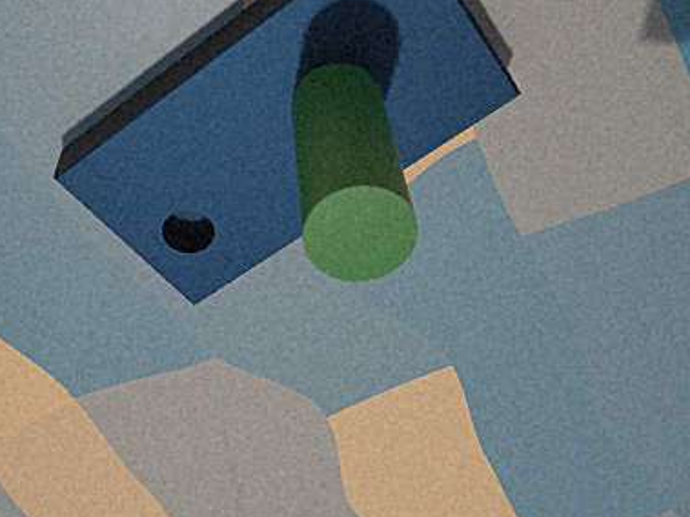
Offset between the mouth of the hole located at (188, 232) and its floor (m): 0.008 m
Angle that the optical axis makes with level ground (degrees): 54°
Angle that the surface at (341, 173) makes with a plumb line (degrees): 0°
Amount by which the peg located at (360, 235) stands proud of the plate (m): 0.037 m
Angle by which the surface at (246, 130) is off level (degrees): 0°
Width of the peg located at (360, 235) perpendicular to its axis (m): 0.015 m
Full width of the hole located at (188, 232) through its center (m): 0.009 m
